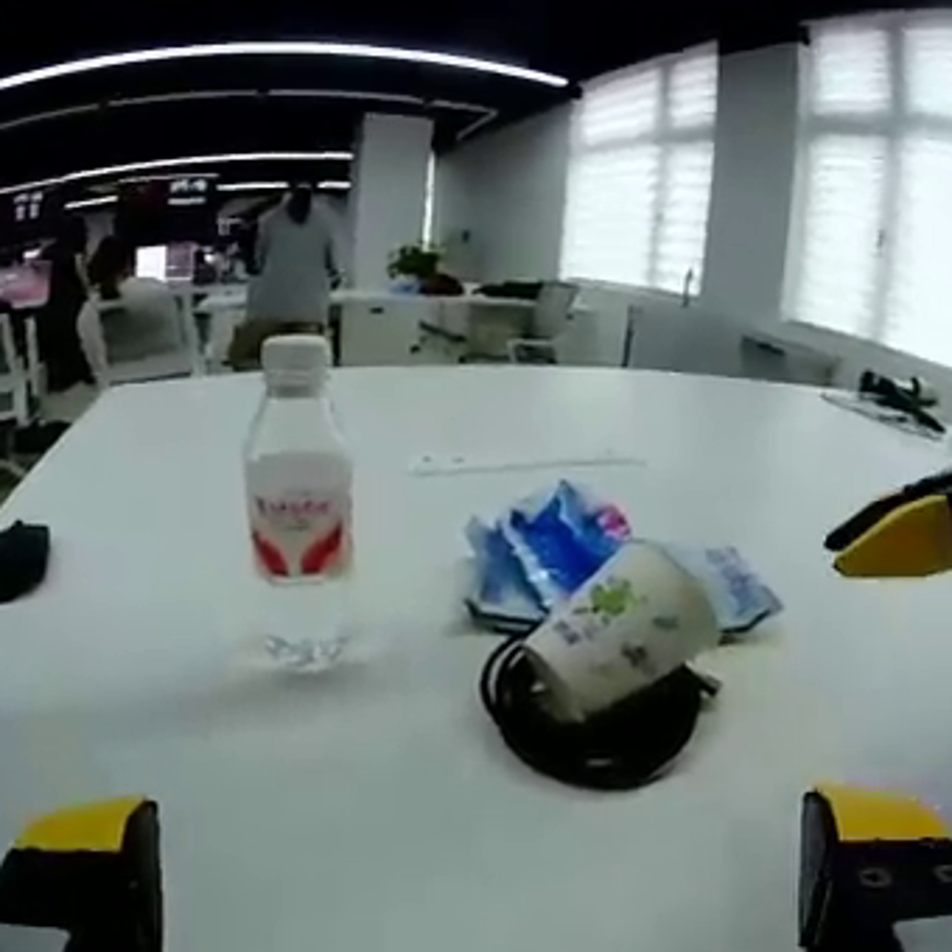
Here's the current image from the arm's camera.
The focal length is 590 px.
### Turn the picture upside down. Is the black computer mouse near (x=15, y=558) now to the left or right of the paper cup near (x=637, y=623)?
right

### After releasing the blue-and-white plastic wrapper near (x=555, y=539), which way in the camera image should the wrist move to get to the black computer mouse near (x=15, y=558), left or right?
left

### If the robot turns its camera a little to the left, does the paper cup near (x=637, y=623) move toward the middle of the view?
no

